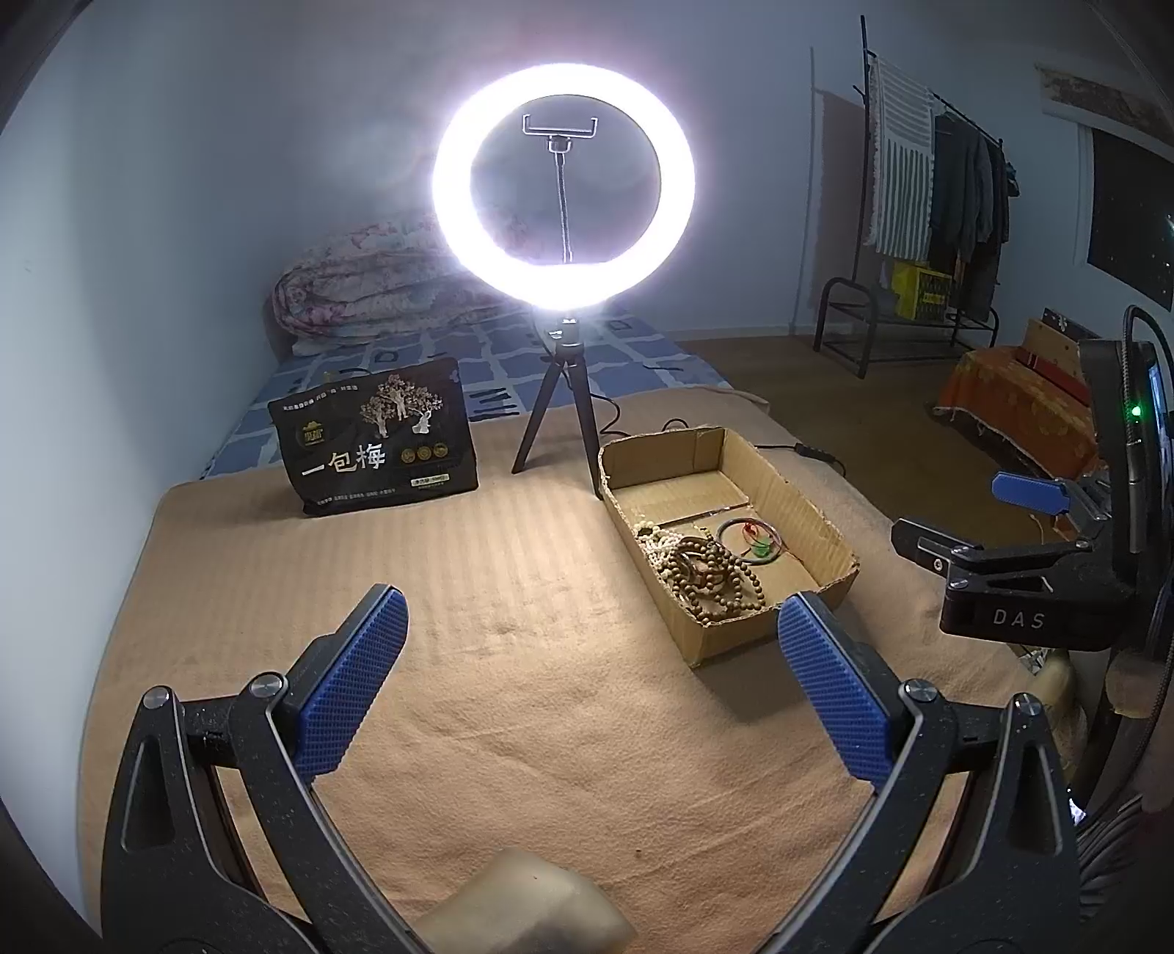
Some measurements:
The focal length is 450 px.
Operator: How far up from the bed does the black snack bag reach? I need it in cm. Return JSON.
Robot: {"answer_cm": 14.5}
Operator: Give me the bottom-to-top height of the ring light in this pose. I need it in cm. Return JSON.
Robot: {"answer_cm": 45.7}
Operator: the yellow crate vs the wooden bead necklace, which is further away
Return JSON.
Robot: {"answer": "yellow crate"}
